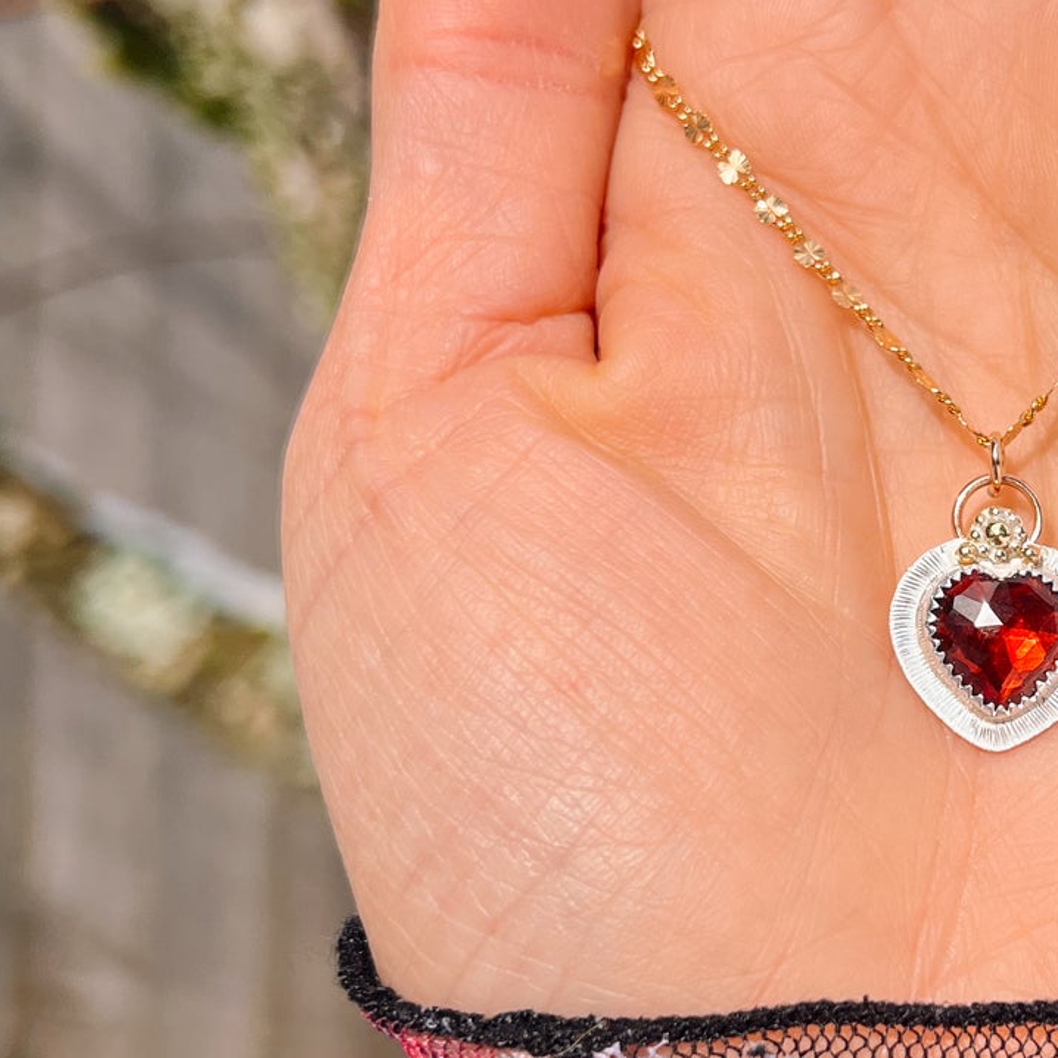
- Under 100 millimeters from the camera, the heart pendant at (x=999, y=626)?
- no
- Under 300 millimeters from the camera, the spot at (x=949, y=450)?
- yes
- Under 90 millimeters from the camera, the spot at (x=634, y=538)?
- no
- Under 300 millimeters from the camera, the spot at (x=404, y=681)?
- yes
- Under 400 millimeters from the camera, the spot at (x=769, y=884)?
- yes
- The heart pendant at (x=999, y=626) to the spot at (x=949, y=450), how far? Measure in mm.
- roughly 18 millimeters
